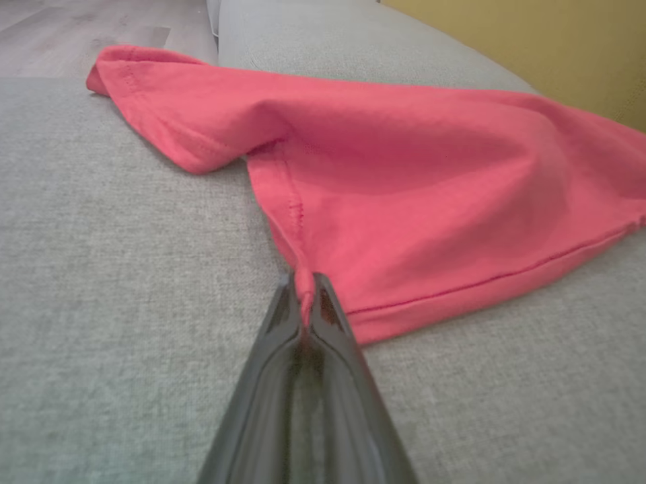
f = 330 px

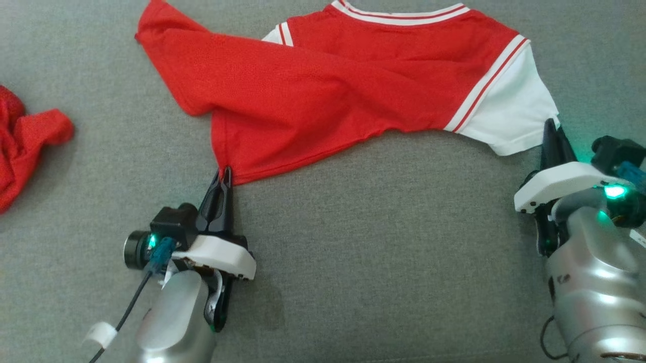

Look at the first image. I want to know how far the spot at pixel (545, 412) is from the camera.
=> about 9.2cm
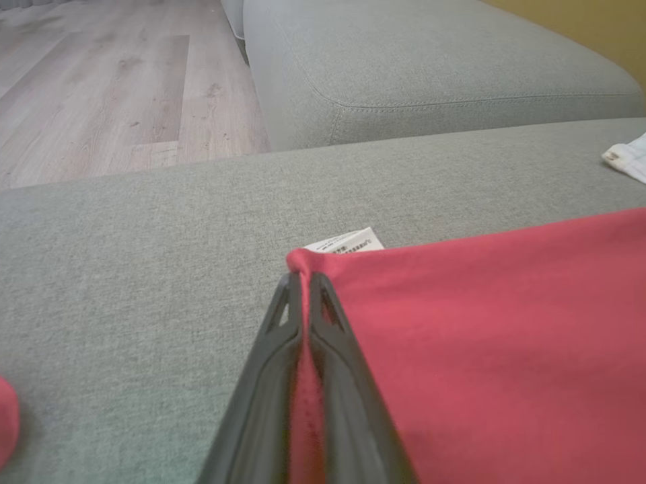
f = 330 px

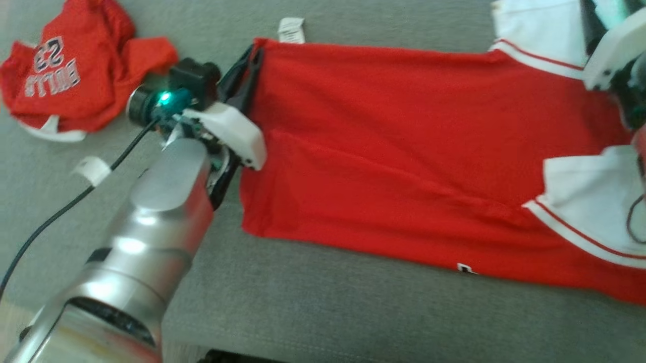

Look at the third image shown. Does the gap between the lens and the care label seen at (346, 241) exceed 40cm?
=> no
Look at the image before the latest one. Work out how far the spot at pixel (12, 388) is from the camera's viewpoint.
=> about 10.2cm
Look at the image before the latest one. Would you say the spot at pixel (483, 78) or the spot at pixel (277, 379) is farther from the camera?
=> the spot at pixel (483, 78)
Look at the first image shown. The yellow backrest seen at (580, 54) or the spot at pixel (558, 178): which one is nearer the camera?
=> the spot at pixel (558, 178)
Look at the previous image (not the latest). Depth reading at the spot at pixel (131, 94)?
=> about 122.1cm
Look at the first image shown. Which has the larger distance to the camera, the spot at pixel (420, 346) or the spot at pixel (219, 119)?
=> the spot at pixel (219, 119)
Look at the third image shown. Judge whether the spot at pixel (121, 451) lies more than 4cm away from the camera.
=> yes
